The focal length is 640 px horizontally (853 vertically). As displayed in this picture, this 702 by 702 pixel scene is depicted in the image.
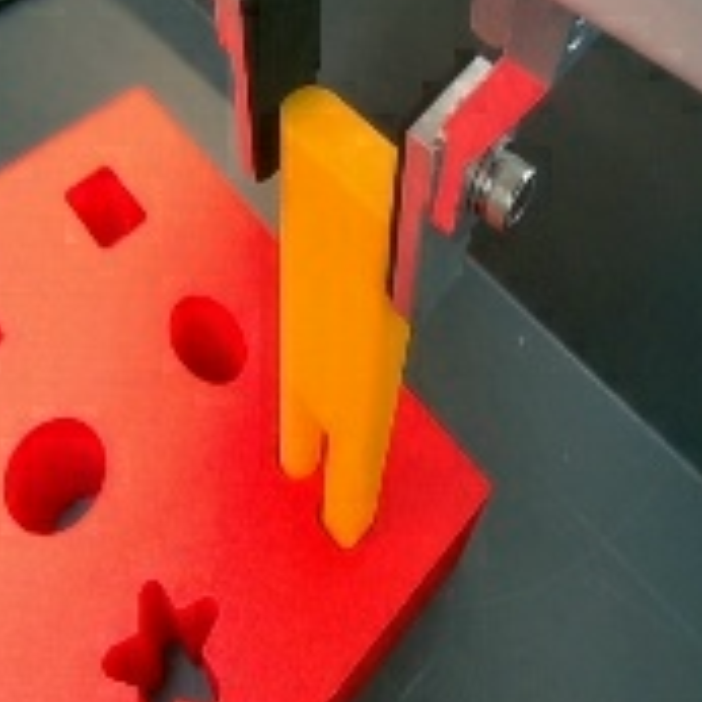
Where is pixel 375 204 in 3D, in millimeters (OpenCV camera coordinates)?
(5, -23, 134)

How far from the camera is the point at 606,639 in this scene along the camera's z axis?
272 mm

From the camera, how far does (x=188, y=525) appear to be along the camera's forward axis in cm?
22.2

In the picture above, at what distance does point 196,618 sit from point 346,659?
2.07 inches

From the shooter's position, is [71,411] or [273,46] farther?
[71,411]

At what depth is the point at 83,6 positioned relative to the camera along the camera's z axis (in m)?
0.423

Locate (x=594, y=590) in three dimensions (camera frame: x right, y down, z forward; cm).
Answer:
(10.5, 7.8, 28.1)

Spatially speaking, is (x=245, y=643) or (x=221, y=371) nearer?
(x=245, y=643)

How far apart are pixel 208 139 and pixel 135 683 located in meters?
0.244

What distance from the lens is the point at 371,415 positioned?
0.173 m

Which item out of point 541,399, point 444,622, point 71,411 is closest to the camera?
point 71,411

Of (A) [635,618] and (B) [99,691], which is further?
(A) [635,618]

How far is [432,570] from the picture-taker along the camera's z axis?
0.755ft

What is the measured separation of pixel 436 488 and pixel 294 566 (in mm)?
58

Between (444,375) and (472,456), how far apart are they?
0.035 m

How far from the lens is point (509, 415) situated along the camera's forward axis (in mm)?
315

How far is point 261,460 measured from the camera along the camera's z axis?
23.6cm

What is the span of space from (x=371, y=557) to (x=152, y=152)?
7.07 inches

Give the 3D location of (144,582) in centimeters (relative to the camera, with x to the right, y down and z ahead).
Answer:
(-7.0, 5.9, 21.1)

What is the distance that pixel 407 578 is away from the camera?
0.224m

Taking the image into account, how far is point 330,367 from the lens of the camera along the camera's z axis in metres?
0.172

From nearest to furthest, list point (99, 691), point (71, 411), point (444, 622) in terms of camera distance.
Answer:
1. point (99, 691)
2. point (71, 411)
3. point (444, 622)

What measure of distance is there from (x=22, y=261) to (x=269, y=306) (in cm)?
10.8
